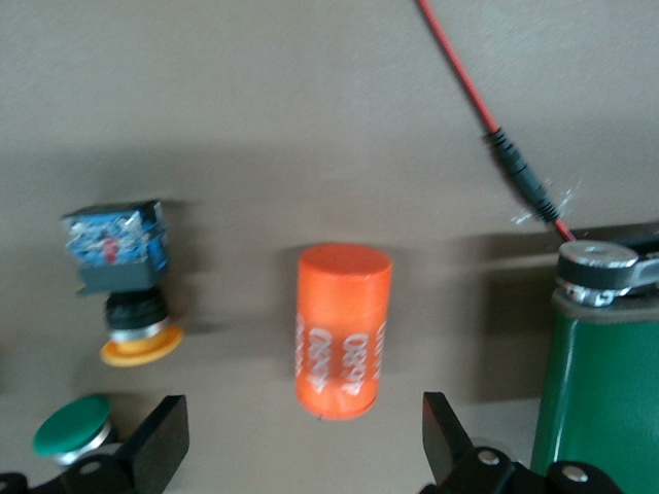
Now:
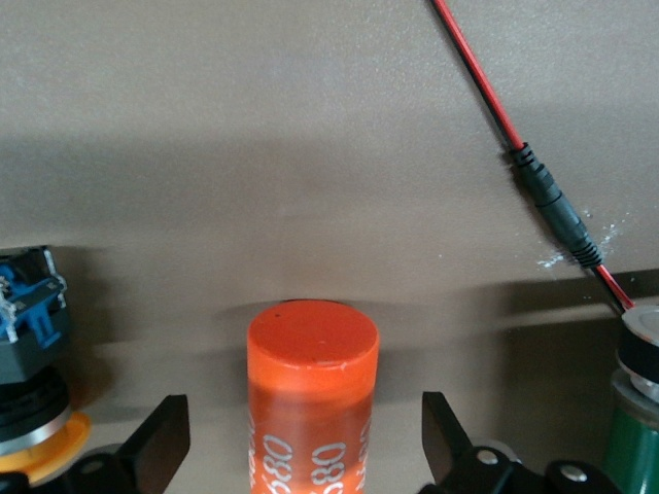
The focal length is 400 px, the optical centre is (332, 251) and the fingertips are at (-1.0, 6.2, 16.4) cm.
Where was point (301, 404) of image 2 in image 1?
[338, 303]
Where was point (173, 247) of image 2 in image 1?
[244, 203]
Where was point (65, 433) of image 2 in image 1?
[167, 333]
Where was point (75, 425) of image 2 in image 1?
[172, 331]
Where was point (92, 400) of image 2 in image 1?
[181, 315]
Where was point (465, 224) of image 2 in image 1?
[456, 189]
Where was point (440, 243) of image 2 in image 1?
[437, 202]
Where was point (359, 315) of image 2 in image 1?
[378, 252]
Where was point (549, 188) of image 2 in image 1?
[517, 161]
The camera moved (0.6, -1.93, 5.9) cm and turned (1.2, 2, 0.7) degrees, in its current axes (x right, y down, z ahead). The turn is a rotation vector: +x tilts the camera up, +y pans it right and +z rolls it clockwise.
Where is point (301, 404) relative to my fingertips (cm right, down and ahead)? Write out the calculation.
Same point in image 1: (338, 303)
Lens distortion: small
Without the rotation = (338, 303) rotated by (-1.2, -2, -0.7) degrees = (325, 312)
Shift in y = 312 − 404 = -92 px
Pixels from centre = 312 − 251 = 61 px
Depth = (focal length × move down − pixels from centre × move ahead) ÷ shift = (400 × (-1.93) − 61 × 5.9) ÷ (-92) = (-772 − 359.9) ÷ (-92) = -1131.9 ÷ (-92) = 12.3 cm
Right of the camera = (x − centre x) × depth ÷ focal length = (301 − 332) × 12.3 ÷ 400 = -1.0 cm
Down from the camera = (y − centre y) × depth ÷ focal length = (404 − 251) × 12.3 ÷ 400 = 4.7 cm
From the fingertips = (right, down, depth) − fingertips = (-1.0, 4.7, 12.3) − (-1.0, 6.2, 16.4) = (0.0, -1.5, -4.1) cm
Between the fingers? no
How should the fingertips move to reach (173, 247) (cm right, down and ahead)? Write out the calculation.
Same point in image 1: (244, 203)
Lens distortion: small
Without the rotation = (244, 203) rotated by (-1.2, -2, -0.7) degrees = (229, 212)
Shift in x = 229 − 173 = 56 px
Pixels from centre = 229 − 332 = -103 px
Depth = (focal length × move right − pixels from centre × move ahead) ÷ shift = (400 × 0.6 − (-103) × 5.9) ÷ 56 = (240 − (-607.7)) ÷ 56 = 847.7 ÷ 56 = 15.1 cm
Right of the camera = (x − centre x) × depth ÷ focal length = (173 − 332) × 15.1 ÷ 400 = -6.0 cm
Down from the camera = (y − centre y) × depth ÷ focal length = (247 − 251) × 15.1 ÷ 400 = -0.2 cm
From the fingertips = (right, down, depth) − fingertips = (-6.0, -0.2, 15.1) − (-1.0, 6.2, 16.4) = (-5.0, -6.4, -1.3) cm
Between the fingers? no
